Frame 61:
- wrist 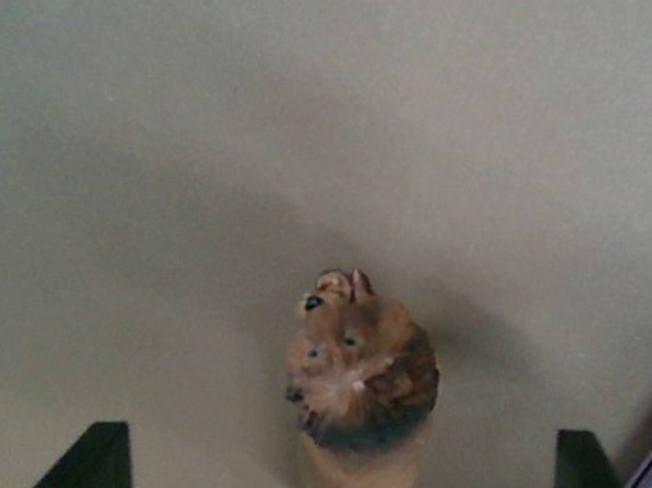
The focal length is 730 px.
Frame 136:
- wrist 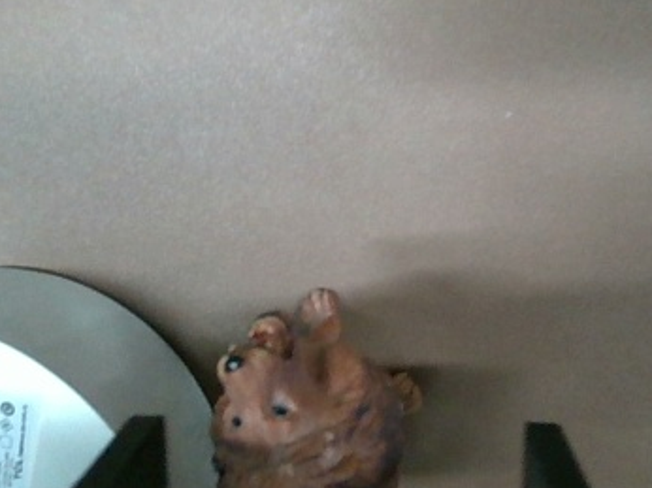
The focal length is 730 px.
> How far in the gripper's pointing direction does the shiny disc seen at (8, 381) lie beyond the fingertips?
Looks like 0.008m.
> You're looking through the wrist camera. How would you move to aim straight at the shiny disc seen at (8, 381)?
Shift it 0.080m to the left and 0.019m up.
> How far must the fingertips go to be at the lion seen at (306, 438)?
The lion seen at (306, 438) is 0.053m away.
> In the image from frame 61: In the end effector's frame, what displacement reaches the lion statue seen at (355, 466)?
The move is 0.003m to the right, 0.005m up and 0.006m back.
